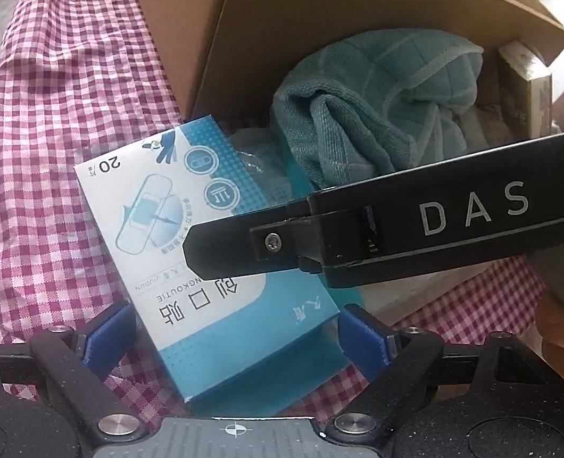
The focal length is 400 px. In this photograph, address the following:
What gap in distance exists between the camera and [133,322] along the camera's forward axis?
0.427 feet

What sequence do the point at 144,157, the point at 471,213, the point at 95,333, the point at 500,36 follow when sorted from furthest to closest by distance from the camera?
the point at 500,36, the point at 144,157, the point at 95,333, the point at 471,213

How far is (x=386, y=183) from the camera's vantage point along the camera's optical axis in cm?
7.0

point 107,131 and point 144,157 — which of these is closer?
point 144,157

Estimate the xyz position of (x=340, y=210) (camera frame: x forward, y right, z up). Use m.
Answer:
(0.074, 0.011, 0.003)

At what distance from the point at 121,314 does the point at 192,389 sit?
0.117 ft

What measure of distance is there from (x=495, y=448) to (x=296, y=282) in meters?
0.102

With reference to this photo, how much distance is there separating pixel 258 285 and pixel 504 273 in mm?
188

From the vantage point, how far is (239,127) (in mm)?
209

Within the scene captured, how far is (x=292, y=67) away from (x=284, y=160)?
0.157 ft

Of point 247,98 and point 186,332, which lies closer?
point 186,332

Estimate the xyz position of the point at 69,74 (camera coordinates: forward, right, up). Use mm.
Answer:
(187, -116, 86)

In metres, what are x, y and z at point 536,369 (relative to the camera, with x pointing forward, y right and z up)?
(0.076, 0.061, -0.033)

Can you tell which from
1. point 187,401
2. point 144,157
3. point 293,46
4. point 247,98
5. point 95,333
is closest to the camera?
point 95,333

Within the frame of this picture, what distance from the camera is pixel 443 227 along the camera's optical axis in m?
0.068

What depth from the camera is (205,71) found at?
0.168 metres

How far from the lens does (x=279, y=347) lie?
0.450 feet

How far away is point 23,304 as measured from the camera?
0.128 metres

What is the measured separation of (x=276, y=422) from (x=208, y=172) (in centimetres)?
11.4

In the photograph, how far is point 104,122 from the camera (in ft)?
0.591

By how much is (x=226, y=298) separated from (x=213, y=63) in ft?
0.334

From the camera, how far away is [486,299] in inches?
8.79
